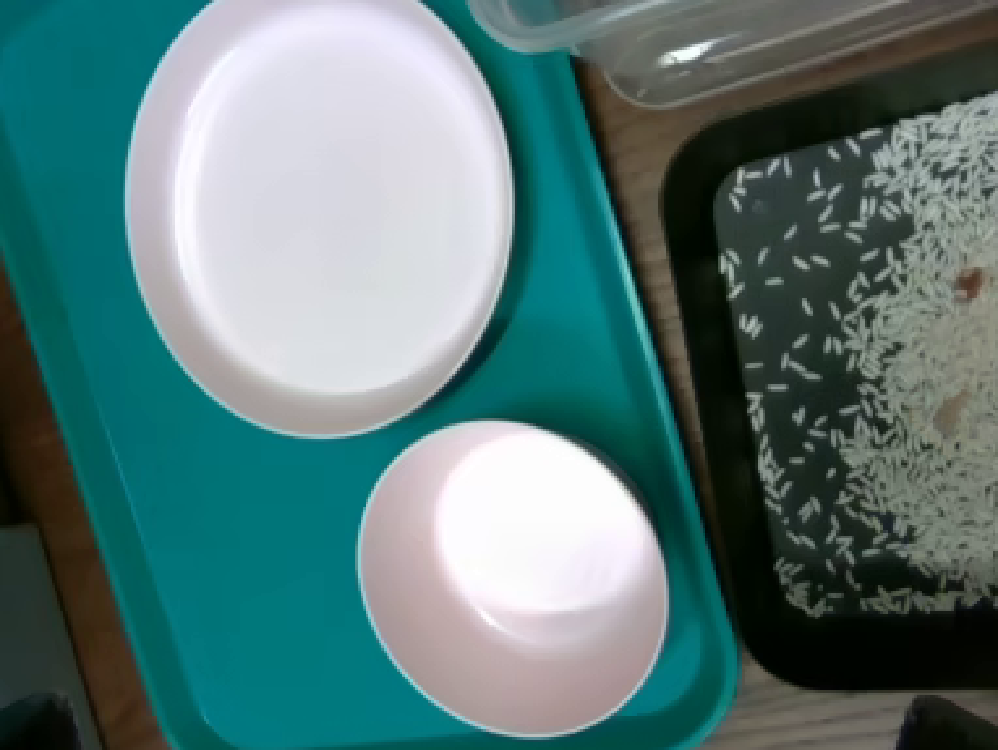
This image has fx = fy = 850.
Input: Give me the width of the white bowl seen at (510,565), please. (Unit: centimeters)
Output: It's about 12.6 centimeters across.
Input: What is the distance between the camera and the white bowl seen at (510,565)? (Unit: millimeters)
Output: I'd say 356 millimeters.
